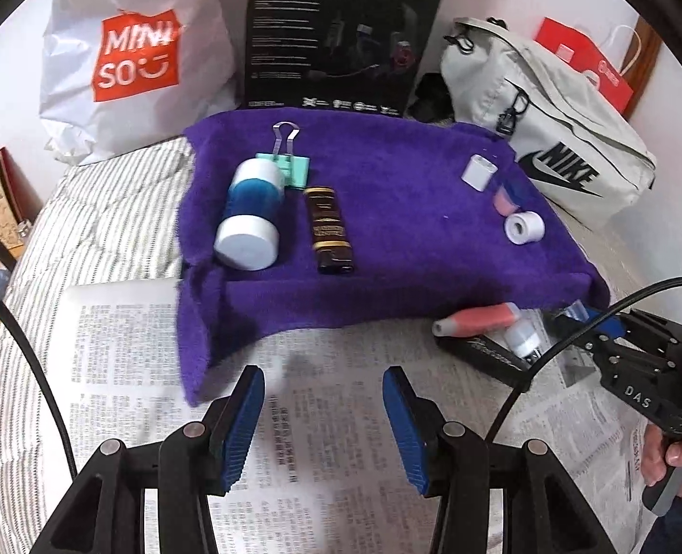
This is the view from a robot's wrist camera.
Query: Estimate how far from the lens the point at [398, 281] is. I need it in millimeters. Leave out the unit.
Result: 152
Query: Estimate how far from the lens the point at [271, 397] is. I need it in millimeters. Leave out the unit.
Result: 140
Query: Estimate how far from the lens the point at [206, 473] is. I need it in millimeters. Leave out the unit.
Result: 57
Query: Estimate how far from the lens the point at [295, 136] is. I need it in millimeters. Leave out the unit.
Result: 258
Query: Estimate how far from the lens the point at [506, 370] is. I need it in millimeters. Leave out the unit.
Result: 161
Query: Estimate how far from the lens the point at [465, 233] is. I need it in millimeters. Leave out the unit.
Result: 237
